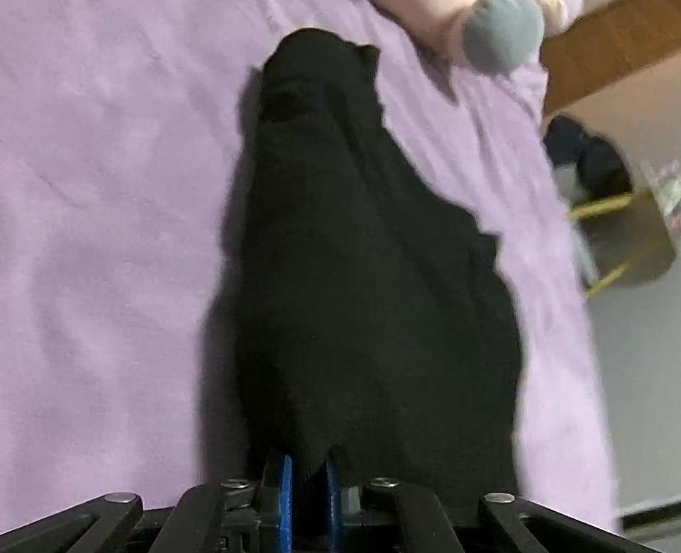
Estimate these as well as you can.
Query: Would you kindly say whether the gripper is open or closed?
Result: The gripper looks slightly open, with a narrow gap between its fingers.
Query: Please give distance of pixel (640, 214) from pixel (265, 200). (in inches) Roughly is fine.
Result: It comes to 94 inches.
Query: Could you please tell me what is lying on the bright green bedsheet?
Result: The sheet is actually light purple; dark folded fabric lies on it.
Query: the depth at pixel (303, 4), in inches? Roughly is fine.
Result: 16 inches or so.
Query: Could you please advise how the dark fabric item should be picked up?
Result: Gently pinch a fold and lift slowly.
Query: Judging from the image, how far is pixel (489, 143) from the yellow-framed stand at pixel (621, 233), in inches? Roughly is fine.
Result: Best guess: 76 inches.
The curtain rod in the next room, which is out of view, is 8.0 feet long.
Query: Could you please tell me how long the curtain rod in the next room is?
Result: The curtain rod in the next room is 8.0 feet long.
Query: How far does the camera sit from the yellow-framed stand at pixel (621, 233), in inches? Roughly is fine.
Result: Maybe 87 inches.
